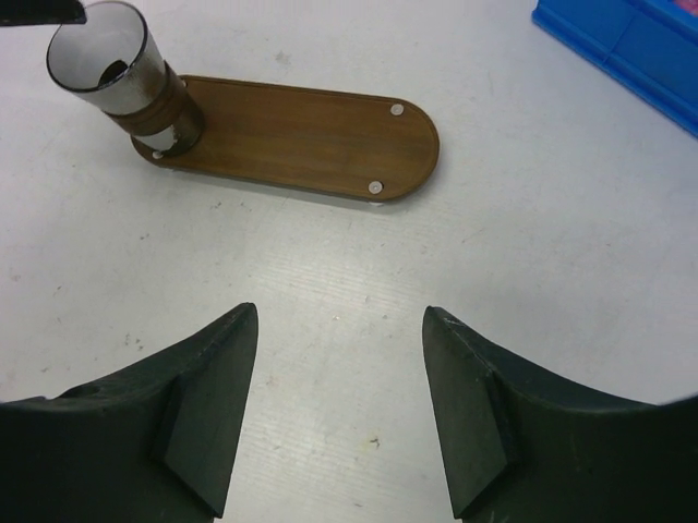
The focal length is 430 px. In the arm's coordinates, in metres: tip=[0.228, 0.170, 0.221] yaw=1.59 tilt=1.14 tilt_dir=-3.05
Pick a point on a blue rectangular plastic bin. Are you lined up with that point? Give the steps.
Blue rectangular plastic bin: pixel (644, 40)
Spot straight below the gripper: (387, 350)
Error right in the picture ≈ 0.218 m
Error up in the picture ≈ 0.240 m
Picture right, in the arm's axes = (cos(yaw), sin(yaw)) = (cos(1.59), sin(1.59)) = (-0.019, 1.000)
Picture up, in the arm's axes = (-sin(yaw), cos(yaw)) = (-1.000, -0.019)
Move = error right · picture right + error up · picture up = 0.218 · (-0.019, 1.000) + 0.240 · (-1.000, -0.019) = (-0.244, 0.213) m
Target = tip + move = (0.228, 0.170) + (-0.244, 0.213) = (-0.016, 0.383) m
Distance to move = √((-0.244)² + 0.213²) = 0.324 m
Lined up (within 0.02 m)? 0.324 ≥ 0.02, so no
